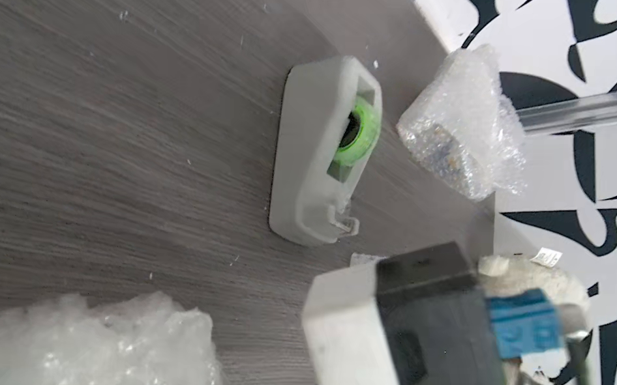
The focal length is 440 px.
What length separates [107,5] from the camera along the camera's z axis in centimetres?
21.0

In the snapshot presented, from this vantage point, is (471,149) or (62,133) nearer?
(62,133)

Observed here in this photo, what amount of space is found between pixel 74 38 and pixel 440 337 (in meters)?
0.19

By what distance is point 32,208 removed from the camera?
0.565 ft

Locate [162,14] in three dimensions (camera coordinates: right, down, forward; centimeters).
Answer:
(-8.0, -8.9, 23.7)

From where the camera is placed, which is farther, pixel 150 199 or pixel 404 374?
pixel 150 199

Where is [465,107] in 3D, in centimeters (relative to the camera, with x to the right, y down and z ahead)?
(14.3, -7.2, 42.9)

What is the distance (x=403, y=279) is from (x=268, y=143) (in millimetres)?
197

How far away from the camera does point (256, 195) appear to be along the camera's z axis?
0.29 m

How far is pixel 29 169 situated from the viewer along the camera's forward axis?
173 mm

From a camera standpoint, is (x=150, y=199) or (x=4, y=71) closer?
(x=4, y=71)

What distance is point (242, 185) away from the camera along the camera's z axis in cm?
27.6

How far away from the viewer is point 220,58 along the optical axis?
0.27 m

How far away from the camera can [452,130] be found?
1.345ft

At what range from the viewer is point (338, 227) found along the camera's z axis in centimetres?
29.0

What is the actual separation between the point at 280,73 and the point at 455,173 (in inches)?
9.08

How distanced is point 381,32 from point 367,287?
1.251 feet
